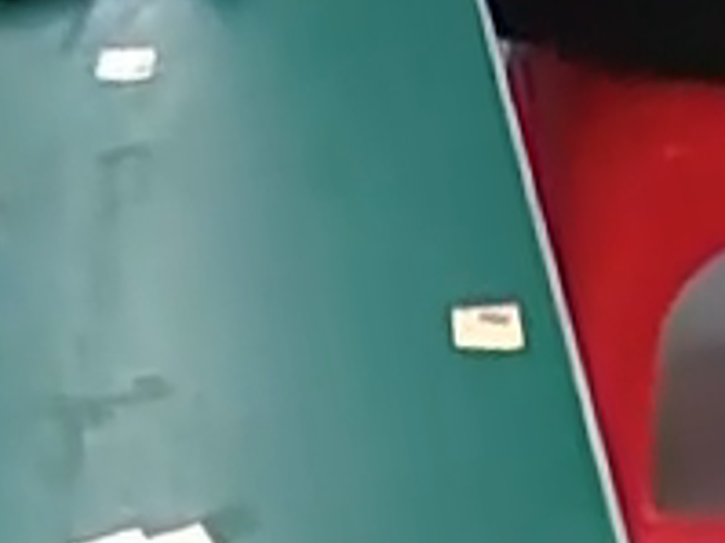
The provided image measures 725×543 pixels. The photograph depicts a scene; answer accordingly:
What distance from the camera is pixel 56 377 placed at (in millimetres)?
501

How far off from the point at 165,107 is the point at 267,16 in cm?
6.0

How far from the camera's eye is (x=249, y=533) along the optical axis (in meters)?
0.463

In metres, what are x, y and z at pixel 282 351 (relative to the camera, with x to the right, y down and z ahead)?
(-0.019, 0.019, 0.515)

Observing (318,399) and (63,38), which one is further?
(63,38)

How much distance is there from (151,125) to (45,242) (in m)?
0.062

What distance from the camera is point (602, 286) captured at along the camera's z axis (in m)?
1.233

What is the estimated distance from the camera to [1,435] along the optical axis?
49.0 centimetres

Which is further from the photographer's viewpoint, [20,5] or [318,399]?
[20,5]

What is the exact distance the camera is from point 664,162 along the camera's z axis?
1227 millimetres

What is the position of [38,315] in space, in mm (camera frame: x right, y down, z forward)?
(-76, 10, 517)

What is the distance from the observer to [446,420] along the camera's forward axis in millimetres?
496

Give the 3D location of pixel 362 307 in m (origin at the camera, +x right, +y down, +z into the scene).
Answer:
(0.000, 0.009, 0.532)

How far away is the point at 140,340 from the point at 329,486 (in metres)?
0.063

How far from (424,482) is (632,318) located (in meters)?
0.765

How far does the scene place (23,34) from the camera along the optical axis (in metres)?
0.632

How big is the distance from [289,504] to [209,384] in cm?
4.5

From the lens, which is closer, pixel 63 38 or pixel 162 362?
pixel 162 362

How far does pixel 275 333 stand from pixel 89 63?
0.430ft

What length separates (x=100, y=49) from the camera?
2.042 ft

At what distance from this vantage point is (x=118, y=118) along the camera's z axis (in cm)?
59.3
